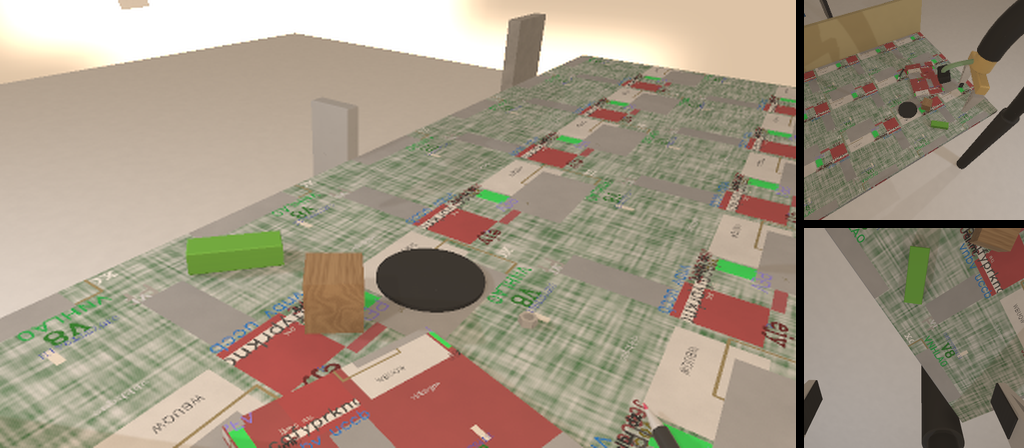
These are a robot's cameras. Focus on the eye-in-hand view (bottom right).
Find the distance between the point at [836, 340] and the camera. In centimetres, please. The estimated depth of the point at [836, 340] from the camera is 134.2 cm.
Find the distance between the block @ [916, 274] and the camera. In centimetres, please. The estimated depth of the block @ [916, 274] from the camera is 28.9 cm.
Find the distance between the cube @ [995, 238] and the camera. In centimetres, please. The estimated depth of the cube @ [995, 238] from the camera is 24.8 cm.
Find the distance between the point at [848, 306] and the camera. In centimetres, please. The estimated depth of the point at [848, 306] from the camera is 124.6 cm.
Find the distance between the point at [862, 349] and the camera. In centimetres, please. The estimated depth of the point at [862, 349] from the camera is 136.2 cm.
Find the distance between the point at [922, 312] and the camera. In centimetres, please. The estimated depth of the point at [922, 312] from the camera is 33.2 cm.
